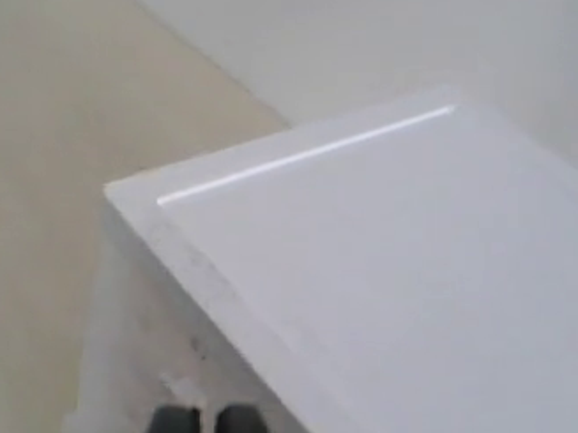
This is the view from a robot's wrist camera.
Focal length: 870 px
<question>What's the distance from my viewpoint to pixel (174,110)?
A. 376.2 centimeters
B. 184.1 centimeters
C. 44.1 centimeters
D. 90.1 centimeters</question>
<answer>D. 90.1 centimeters</answer>
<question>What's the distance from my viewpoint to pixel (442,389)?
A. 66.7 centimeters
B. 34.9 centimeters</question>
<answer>B. 34.9 centimeters</answer>
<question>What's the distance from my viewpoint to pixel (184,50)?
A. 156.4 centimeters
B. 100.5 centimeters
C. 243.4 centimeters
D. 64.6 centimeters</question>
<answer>B. 100.5 centimeters</answer>
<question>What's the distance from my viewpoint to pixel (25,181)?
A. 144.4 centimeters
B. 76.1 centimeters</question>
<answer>B. 76.1 centimeters</answer>
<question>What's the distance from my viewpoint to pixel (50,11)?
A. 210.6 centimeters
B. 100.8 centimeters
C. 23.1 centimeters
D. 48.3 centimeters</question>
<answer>B. 100.8 centimeters</answer>
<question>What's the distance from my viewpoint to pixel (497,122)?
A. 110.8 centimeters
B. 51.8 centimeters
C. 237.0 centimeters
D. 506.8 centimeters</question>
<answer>B. 51.8 centimeters</answer>
